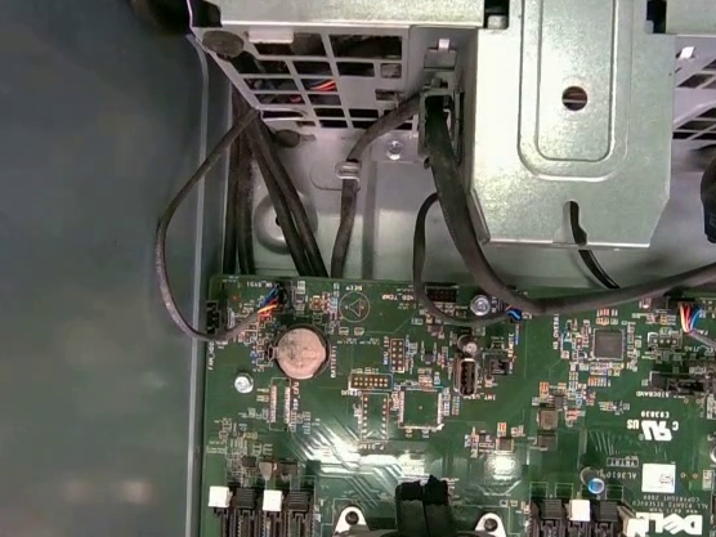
Input: I'm wondering how far the metal drive cage at (563,113) is from the coin battery at (301,352). Use inches. Answer in JSON.
Output: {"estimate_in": 5.0}
Input: Can I get the width of the coin battery at (301,352)? Use inches. Answer in JSON.
Output: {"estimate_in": 0.8}
Input: Tell me which of the coin battery at (301,352) and the metal drive cage at (563,113) sits nearer to the lens. Answer in JSON.
Output: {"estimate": "metal drive cage"}
